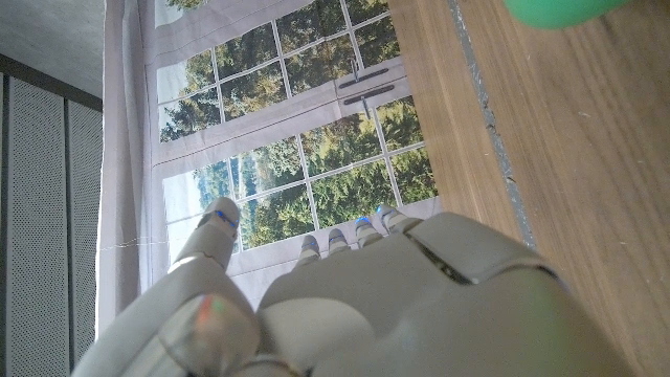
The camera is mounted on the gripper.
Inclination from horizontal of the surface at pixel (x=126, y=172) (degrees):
68
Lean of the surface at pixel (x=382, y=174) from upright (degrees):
0
